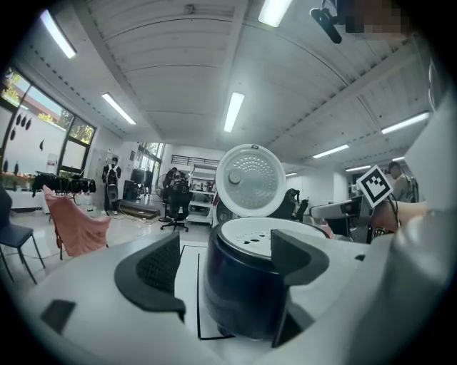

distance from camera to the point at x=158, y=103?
About 6.5ft.
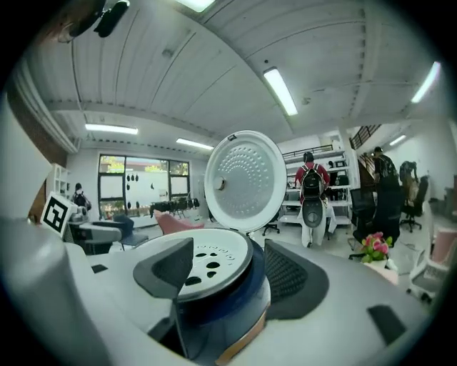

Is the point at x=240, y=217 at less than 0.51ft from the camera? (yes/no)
No.
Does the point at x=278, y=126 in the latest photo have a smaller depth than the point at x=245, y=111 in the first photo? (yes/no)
No.
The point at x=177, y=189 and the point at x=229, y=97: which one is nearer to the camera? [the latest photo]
The point at x=229, y=97.
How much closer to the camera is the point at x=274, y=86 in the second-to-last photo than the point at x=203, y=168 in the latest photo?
12.4ft.
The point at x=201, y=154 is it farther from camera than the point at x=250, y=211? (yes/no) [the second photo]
Yes.
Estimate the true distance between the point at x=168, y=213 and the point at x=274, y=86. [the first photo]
About 11.3ft.
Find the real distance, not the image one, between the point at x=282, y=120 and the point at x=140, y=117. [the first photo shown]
About 12.4ft.
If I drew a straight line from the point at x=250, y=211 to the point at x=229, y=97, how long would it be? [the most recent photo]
About 8.0ft.
